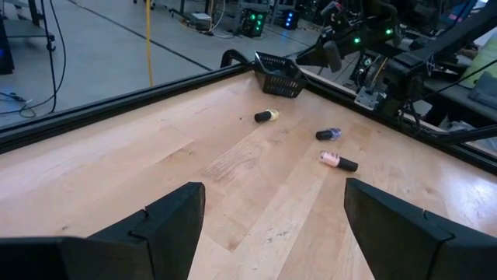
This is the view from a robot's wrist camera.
If the image is revealed gradually from the bottom up, which of the yellowish bottle near (266, 116) or the pink bottle near (337, 161) appears last?
Answer:
The yellowish bottle.
Suppose the picture is drawn on a screen starting at its bottom row. Which shows up first, the yellowish bottle near (266, 116) or the pink bottle near (337, 161)?
Answer:
The pink bottle.
Would turning the camera right swing it away from or toward the pink bottle near (337, 161)?
Answer:
Toward.
